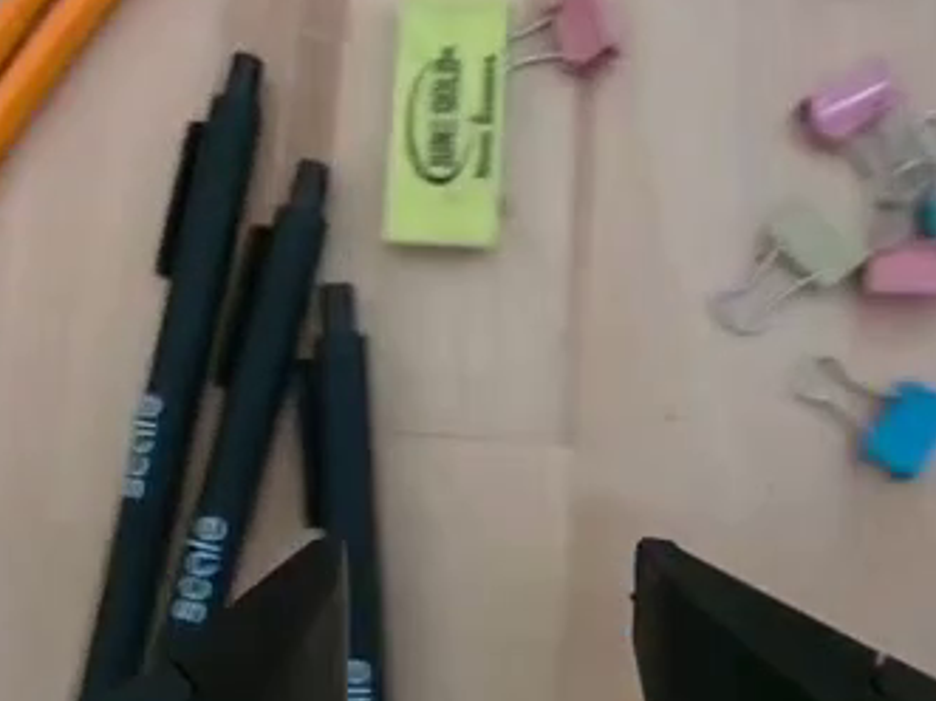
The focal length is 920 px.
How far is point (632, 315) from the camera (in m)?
0.164
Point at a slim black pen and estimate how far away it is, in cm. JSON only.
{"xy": [332, 391], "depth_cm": 16.0}
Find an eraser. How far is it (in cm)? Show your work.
Position in the image: (445, 159)
Opposite edges: (391, 115), (501, 121)
Size in pixels = √((501 − 391)² + (121 − 115)²) = 110 px
True size ≈ 2.0 cm
Distance = focal length × true size / size in pixels = 920 × 2.0 / 110 = 16.7 cm
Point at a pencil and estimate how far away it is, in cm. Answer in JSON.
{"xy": [7, 21], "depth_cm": 17.3}
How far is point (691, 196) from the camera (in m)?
0.165
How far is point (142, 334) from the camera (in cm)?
17.2
